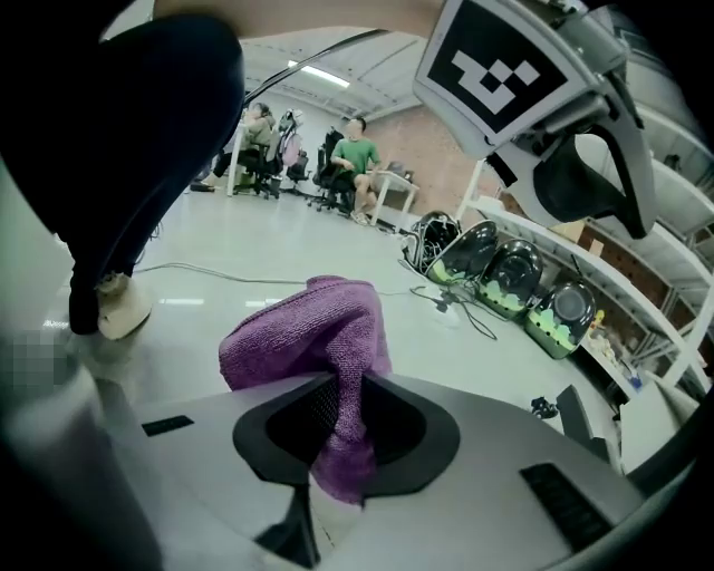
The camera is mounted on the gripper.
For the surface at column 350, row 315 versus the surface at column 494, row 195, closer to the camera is the surface at column 350, row 315.
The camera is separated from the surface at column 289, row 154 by 1.969 m.
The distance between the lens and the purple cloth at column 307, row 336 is 0.088 m.
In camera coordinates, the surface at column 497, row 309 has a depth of 0.765 m.
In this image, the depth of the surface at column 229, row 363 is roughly 0.091 m.
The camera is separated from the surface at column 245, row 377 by 0.094 m.
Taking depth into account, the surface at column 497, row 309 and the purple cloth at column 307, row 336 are 1.068 m apart.
